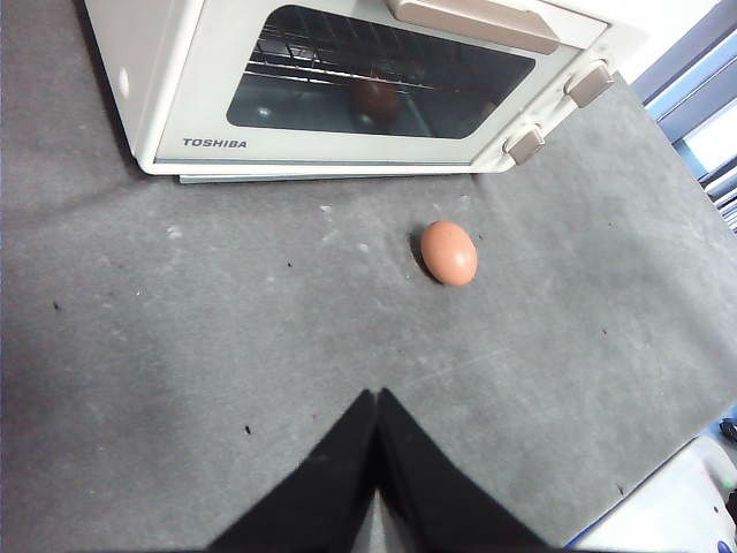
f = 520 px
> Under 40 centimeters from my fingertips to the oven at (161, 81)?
yes
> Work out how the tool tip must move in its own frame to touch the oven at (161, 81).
left by 11.2 centimeters, up by 7.1 centimeters and forward by 18.4 centimeters
